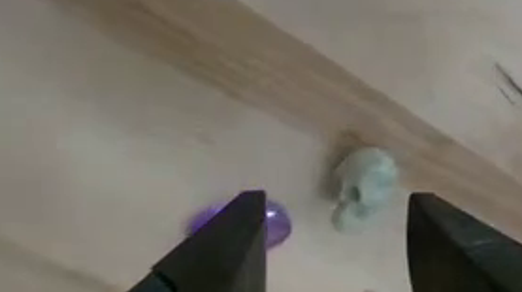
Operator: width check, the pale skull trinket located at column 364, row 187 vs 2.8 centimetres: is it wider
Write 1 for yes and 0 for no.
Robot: 0
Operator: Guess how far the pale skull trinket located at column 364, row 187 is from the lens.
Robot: 14.4 centimetres.
